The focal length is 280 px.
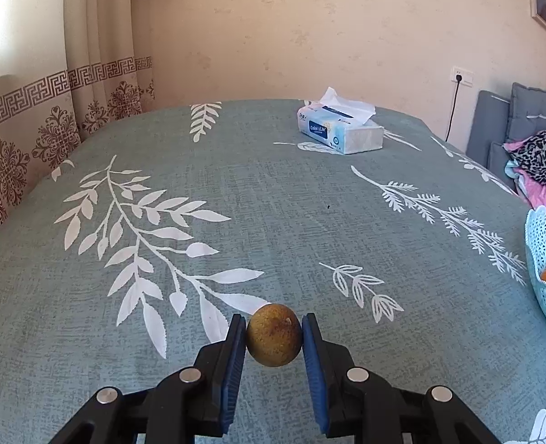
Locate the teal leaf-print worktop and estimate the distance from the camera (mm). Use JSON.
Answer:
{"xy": [185, 205], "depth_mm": 293}

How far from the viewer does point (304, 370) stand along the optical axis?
0.15m

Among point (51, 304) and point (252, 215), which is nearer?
point (51, 304)

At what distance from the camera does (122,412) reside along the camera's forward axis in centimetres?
5.7

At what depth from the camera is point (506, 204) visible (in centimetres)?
31.9

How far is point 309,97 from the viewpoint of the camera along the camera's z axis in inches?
45.59

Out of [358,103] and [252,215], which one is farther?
[358,103]

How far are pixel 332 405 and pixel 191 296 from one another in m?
0.15

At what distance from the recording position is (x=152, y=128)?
48.5cm

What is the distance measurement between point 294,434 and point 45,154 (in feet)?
2.04

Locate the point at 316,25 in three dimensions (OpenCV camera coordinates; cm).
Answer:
(18.2, -85.0, 97.4)

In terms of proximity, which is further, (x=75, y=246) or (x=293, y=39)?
(x=293, y=39)

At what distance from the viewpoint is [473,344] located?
0.510 feet

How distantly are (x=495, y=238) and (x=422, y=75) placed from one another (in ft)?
4.12

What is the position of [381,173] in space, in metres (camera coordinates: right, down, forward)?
(0.150, -0.071, 0.366)

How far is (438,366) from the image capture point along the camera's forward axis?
0.477ft

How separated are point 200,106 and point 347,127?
0.32 metres

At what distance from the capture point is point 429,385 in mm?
134
